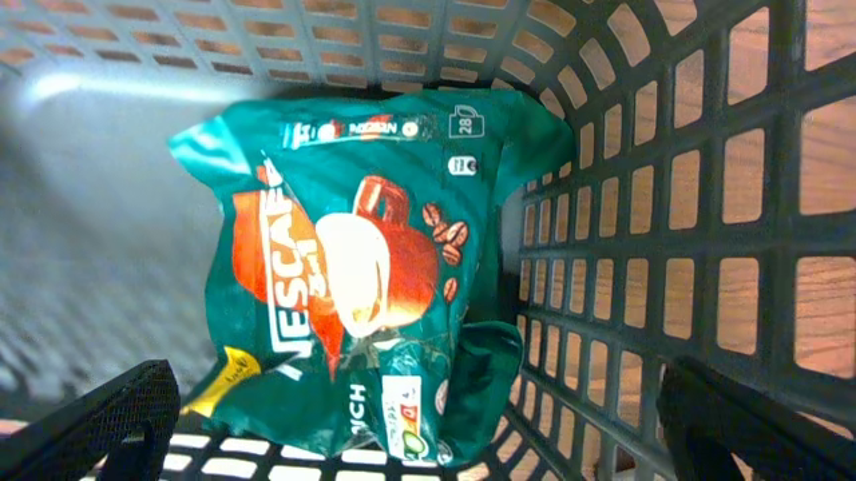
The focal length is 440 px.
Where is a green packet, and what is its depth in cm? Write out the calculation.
Position in the image: (361, 186)
Edge pixels: (372, 102), (372, 440)
Span in the image = 440 - 102 = 338 px
Physical span: about 16.4 cm
Depth = focal length * physical span / span in the image = 440 * 16.4 / 338 = 21.3 cm
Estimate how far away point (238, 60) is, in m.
0.254
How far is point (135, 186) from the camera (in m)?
0.290
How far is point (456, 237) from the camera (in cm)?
19.8
